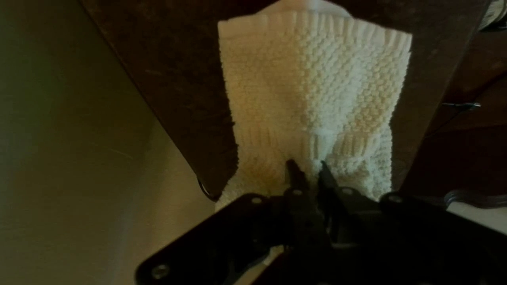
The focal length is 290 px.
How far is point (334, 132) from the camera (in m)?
0.164
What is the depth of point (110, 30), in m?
0.177
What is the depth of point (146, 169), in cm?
53.4
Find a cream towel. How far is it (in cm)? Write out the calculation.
Pixel: (317, 79)
Endpoints: (229, 105), (395, 106)
Apparent size = sqrt((395 - 229)**2 + (106 - 105)**2) = 166 px
True size ~ 9.3 cm
Depth = focal length * true size / apparent size = 290 * 9.3 / 166 = 16.2 cm
